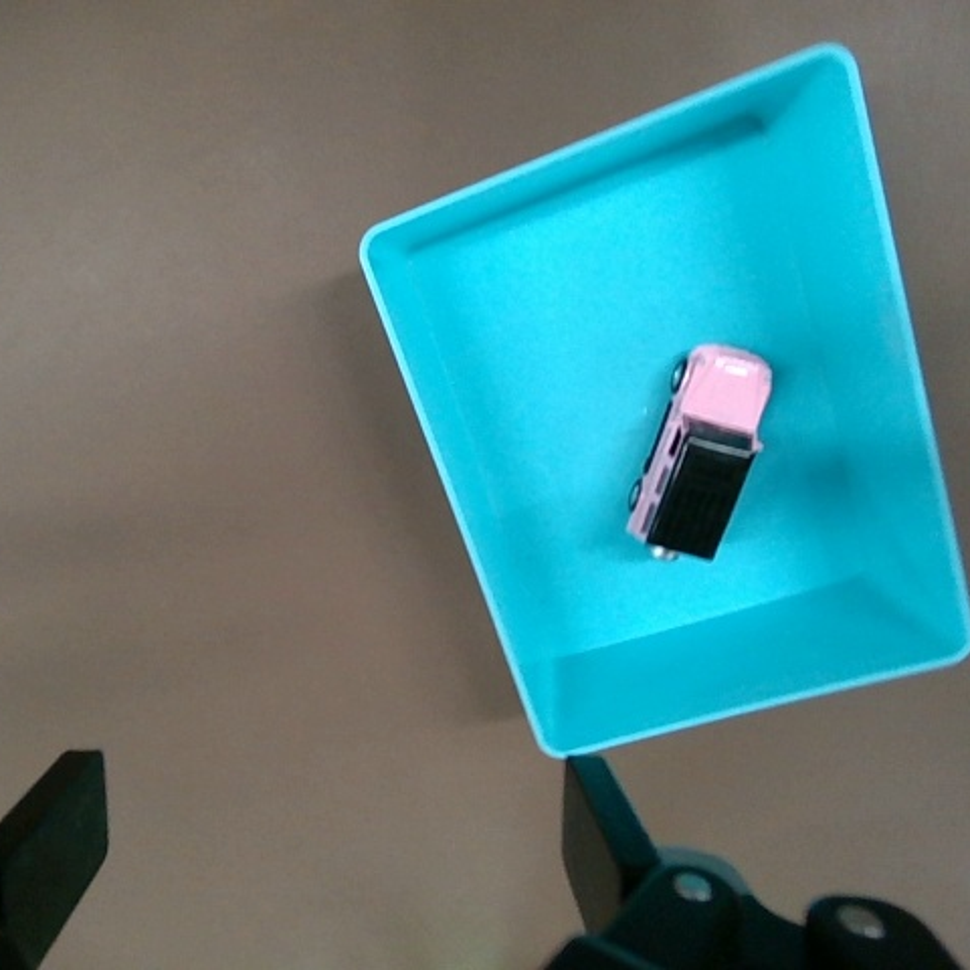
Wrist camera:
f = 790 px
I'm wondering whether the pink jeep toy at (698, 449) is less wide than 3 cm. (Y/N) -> N
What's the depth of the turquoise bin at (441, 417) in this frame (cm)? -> 46.5 cm
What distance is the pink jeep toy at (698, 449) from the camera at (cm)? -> 44.7 cm
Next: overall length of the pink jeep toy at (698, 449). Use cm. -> 13.0 cm
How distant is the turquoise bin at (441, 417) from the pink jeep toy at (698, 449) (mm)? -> 148 mm
